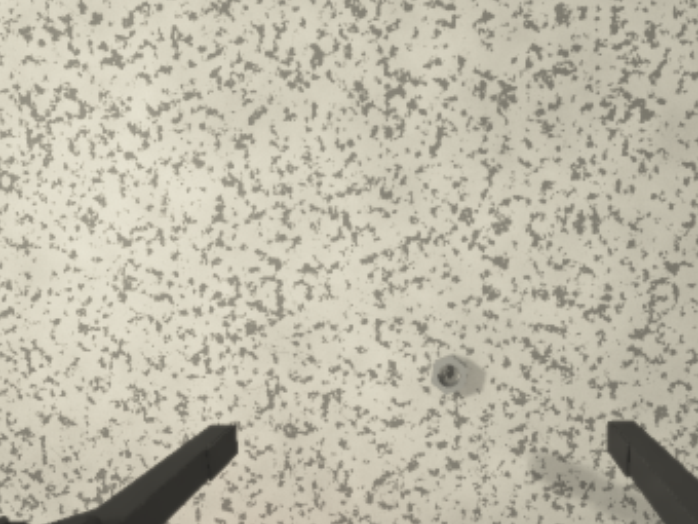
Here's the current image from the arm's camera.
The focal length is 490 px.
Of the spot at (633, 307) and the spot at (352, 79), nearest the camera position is the spot at (633, 307).
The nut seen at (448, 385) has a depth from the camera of 22.5 cm.
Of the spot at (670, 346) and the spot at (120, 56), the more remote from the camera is the spot at (120, 56).
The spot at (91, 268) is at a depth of 27.4 cm.
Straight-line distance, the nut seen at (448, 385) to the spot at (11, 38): 26.6 cm.
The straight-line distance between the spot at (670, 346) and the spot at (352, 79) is 19.5 cm.
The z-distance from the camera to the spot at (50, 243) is 27.9 cm.
